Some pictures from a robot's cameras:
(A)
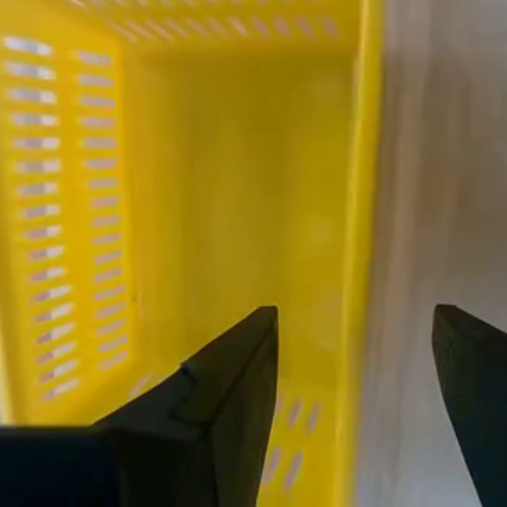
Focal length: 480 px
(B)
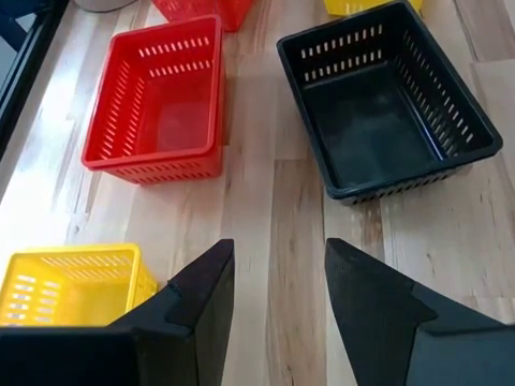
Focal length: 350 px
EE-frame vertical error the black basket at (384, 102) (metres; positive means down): -0.03
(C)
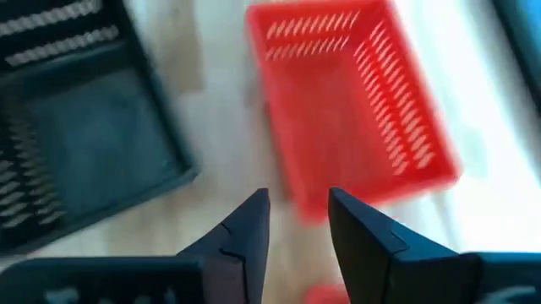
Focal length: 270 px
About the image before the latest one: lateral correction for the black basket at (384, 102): right
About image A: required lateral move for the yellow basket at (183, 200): left
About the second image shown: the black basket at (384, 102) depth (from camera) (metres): 0.33
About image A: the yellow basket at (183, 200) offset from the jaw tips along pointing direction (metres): 0.08
